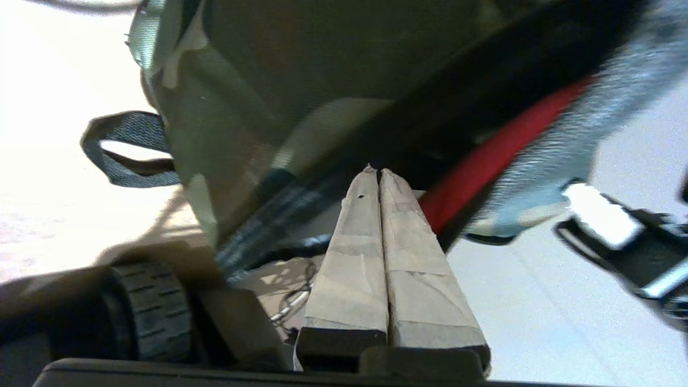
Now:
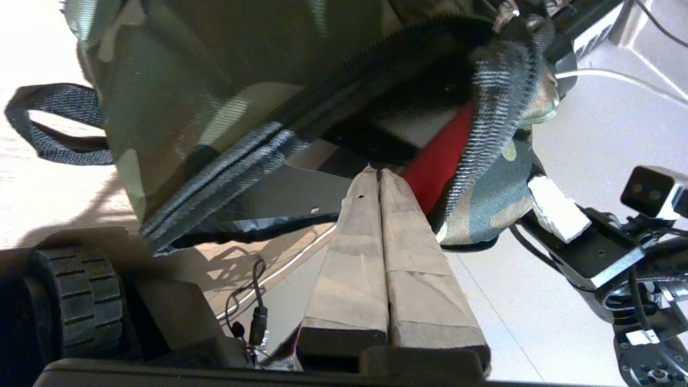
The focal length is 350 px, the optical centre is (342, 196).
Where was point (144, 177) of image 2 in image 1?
[215, 203]
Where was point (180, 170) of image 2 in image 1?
[252, 195]
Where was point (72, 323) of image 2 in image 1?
[146, 336]
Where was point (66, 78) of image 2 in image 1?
[133, 107]
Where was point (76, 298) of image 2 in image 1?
[148, 312]
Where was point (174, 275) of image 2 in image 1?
[231, 283]
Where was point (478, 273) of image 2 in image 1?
[538, 269]
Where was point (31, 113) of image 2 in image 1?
[102, 142]
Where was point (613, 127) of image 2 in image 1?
out of view
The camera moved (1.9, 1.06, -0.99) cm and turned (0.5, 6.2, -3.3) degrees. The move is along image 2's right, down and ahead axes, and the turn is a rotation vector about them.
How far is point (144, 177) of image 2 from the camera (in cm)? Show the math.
In image 1: (215, 203)
Lens distortion: small
With the camera's turn undone = (215, 203) rotated by (-0.5, -6.2, 3.3) degrees = (170, 198)
Disparity in x = 170 - 144 = 26 px
Pixels from centre = 170 - 342 = -172 px
Depth = (focal length × move right - pixels from centre × move ahead) / disparity = (350 × 1.9 - (-172) × (-0.99)) / 26 = (665 - 170.28) / 26 = 494.72 / 26 = 19.0 cm
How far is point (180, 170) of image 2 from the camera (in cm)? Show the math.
In image 1: (252, 195)
Lens distortion: small
With the camera's turn undone = (252, 195) rotated by (-0.5, -6.2, 3.3) degrees = (210, 192)
Disparity in x = 210 - 180 = 30 px
Pixels from centre = 210 - 342 = -132 px
Depth = (focal length × move right - pixels from centre × move ahead) / disparity = (350 × 1.9 - (-132) × (-0.99)) / 30 = (665 - 130.68) / 30 = 534.32 / 30 = 17.8 cm
